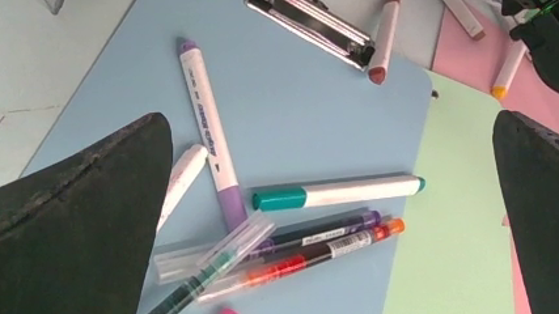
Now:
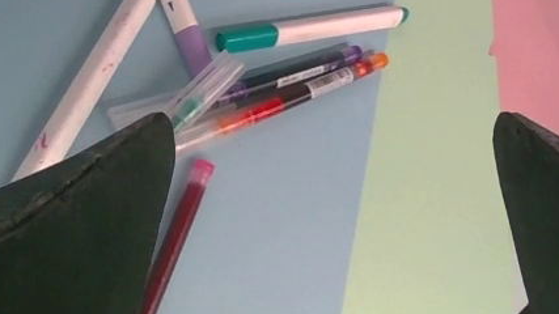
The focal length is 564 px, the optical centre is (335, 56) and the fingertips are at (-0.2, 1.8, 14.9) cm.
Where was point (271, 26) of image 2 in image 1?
[301, 189]
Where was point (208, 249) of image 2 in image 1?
out of view
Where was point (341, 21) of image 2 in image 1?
[363, 187]
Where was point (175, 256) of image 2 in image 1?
out of view
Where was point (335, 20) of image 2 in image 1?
[358, 186]
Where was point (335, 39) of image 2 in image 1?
[357, 204]
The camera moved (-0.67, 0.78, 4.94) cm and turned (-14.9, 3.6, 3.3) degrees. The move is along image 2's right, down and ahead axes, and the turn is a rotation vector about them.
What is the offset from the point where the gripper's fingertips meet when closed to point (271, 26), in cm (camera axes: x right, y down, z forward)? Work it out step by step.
In image 1: (301, 189)
Lens distortion: small
Corrected for the turn = (301, 189) rotated by (14.9, -3.6, -3.3) degrees = (270, 43)
Disparity in y = 43 − 26 = 17 px
Pixels from centre = 43 − 56 = -13 px
Depth = (focal length × move down − pixels from centre × move ahead) ÷ disparity = (564 × 0.78 − (-13) × 4.94) ÷ 17 = (439.92 − (-64.22)) ÷ 17 = 504.14 ÷ 17 = 29.7 cm
Right of the camera = (x − centre x) × depth ÷ focal length = (271 − 335) × 29.7 ÷ 564 = -3.4 cm
Down from the camera = (y − centre y) × depth ÷ focal length = (26 − 56) × 29.7 ÷ 564 = -1.6 cm
Offset = (right, down, depth) − fingertips = (-3.4, -1.6, 29.7) − (-0.2, 1.8, 14.9) = (-3.2, -3.4, 14.8) cm
Would closing now pinch that exact spot? no
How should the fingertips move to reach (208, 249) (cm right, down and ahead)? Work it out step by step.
In image 1: out of view, so can't triangulate
Estimated depth ≈ 26.0 cm
Right of the camera = (x − centre x) × depth ÷ focal length = (208 − 335) × 26.0 ÷ 564 = -5.9 cm
Down from the camera = (y − centre y) × depth ÷ focal length = (249 − 56) × 26.0 ÷ 564 = 8.9 cm
Offset = (right, down, depth) − fingertips = (-5.9, 8.9, 26.0) − (-0.2, 1.8, 14.9) = (-5.7, 7.1, 11.1) cm
Would closing now pinch that exact spot? no
